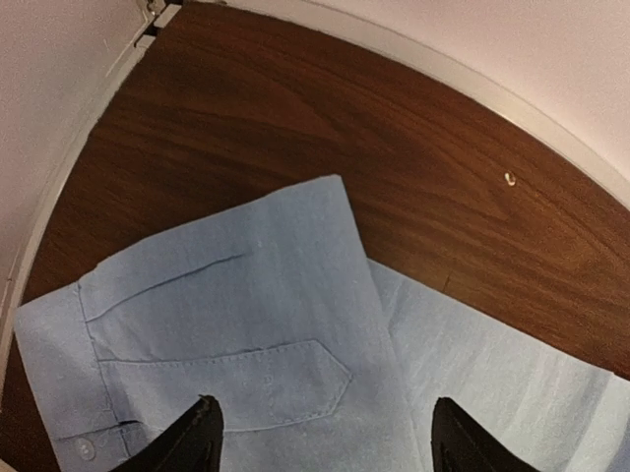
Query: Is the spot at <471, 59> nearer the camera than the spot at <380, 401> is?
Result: No.
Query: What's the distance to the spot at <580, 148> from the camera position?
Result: 15.6 cm.
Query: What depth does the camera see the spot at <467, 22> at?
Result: 13.5 cm.
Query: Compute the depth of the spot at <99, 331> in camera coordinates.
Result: 12.5 cm.
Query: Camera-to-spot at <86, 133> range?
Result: 13.8 cm.
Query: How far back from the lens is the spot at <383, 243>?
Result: 13.6 cm.
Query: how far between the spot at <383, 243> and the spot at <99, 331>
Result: 13.4 cm.
